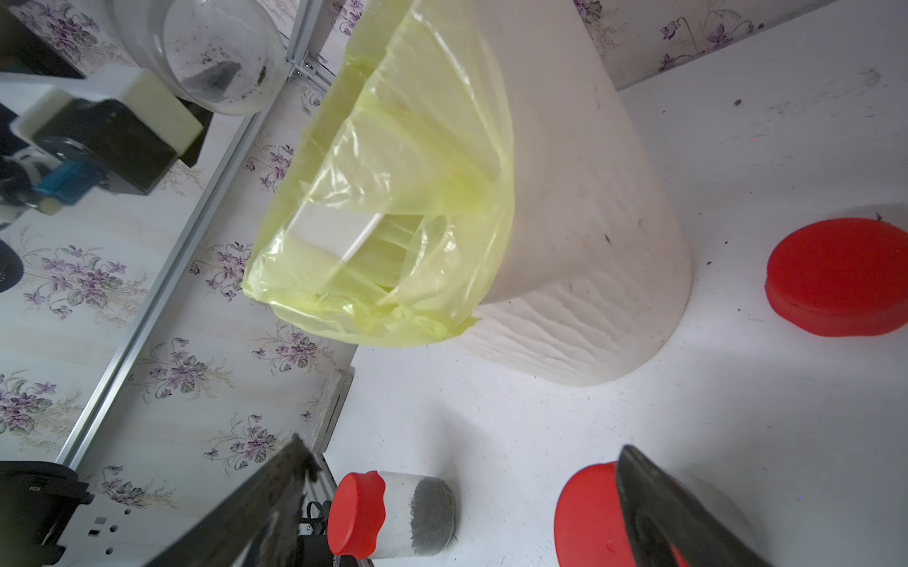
Should the yellow bag at (x=402, y=168) go down or up in the frame in order to reach the red lid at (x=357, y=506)?
Answer:
down
From the camera's view, to reach the red cap at (x=591, y=534), which way must the red lid travel horizontally?
Answer:
right
Relative to the yellow bag at (x=402, y=168), is the gripper on the right?
Answer:
yes
